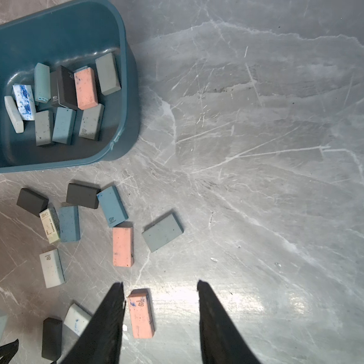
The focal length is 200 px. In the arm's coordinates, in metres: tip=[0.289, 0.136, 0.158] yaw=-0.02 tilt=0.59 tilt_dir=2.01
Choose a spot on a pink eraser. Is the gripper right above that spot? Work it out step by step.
Pink eraser: pixel (141, 313)
Where the gripper would land: (198, 232)
Gap right in the picture ≈ -0.066 m
Gap up in the picture ≈ -0.090 m
Picture right, in the arm's axes = (cos(yaw), sin(yaw)) = (cos(-0.02), sin(-0.02)) = (1.000, -0.020)
Picture up, in the arm's axes = (-sin(yaw), cos(yaw)) = (0.020, 1.000)
Move = gap right × picture right + gap up × picture up = -0.066 × (1.000, -0.020) + (-0.090) × (0.020, 1.000) = (-0.068, -0.089) m
New position = tip + move = (0.289, 0.136) + (-0.068, -0.089) = (0.221, 0.047) m
Distance to move = √((-0.068)² + (-0.089)²) = 0.112 m
Lined up (within 0.02 m)? 0.112 ≥ 0.02, so no
